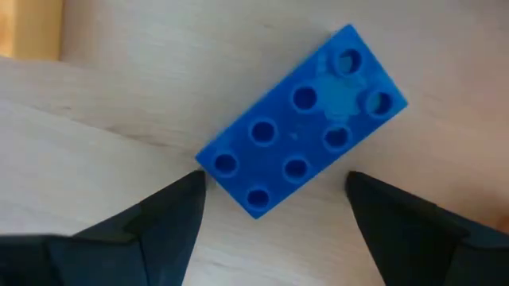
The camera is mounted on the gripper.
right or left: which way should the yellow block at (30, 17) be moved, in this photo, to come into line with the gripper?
right
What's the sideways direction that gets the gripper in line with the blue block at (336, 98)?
right
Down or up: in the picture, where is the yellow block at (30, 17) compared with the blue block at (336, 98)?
up
